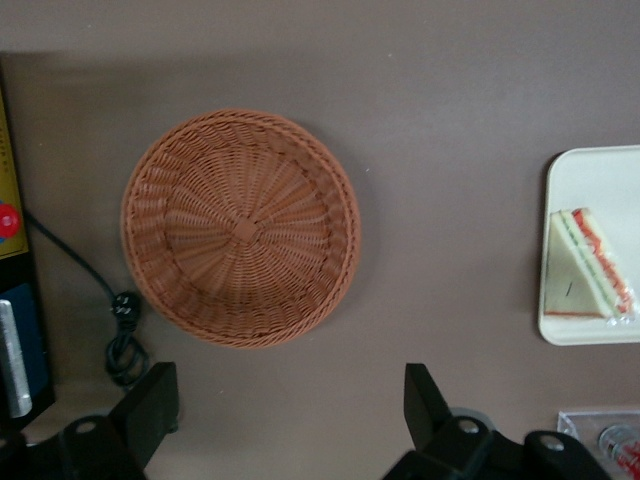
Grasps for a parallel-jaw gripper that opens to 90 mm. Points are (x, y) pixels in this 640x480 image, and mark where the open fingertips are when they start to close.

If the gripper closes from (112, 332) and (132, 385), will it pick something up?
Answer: Yes

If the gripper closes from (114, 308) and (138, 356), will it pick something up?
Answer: No

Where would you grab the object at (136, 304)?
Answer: [[97, 345], [155, 343]]

